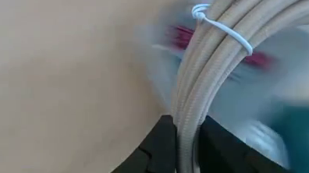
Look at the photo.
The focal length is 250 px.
The surface at (x=75, y=119) has a depth from the camera of 24.2 cm.
The surface at (x=243, y=146) has a depth from the camera of 7.5 cm.
The surface at (x=195, y=144) has a depth from the camera of 9.4 cm.
The surface at (x=126, y=112) has a depth from the camera of 26.6 cm.
